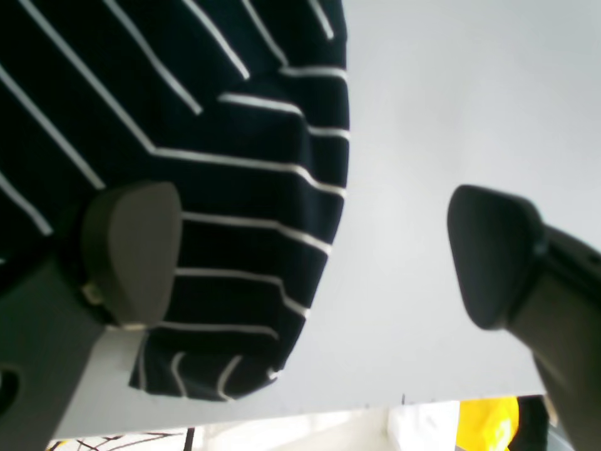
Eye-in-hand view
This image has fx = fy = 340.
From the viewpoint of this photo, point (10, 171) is 0.155 meters away.
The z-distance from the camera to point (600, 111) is 0.226 meters.
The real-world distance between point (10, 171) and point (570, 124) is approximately 0.321 meters.
